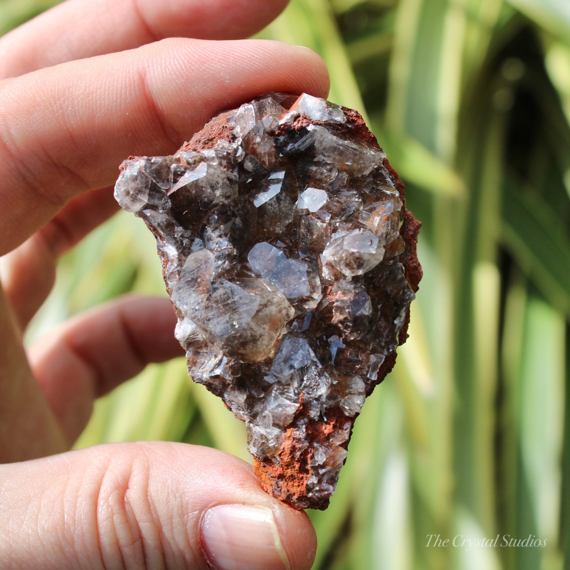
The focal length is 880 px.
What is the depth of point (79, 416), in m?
0.20
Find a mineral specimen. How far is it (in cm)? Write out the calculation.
Position in the image: (283, 275)
Endpoints: (257, 98), (320, 506)
Span in the image = √((320 - 257)² + (506 - 98)²) = 413 px
True span ≈ 6.1 cm
Distance from the camera = focal length · true span / span in the image = 880 · 6.1 / 413 = 13.0 cm
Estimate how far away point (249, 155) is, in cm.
13.2
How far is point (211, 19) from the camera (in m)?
0.17
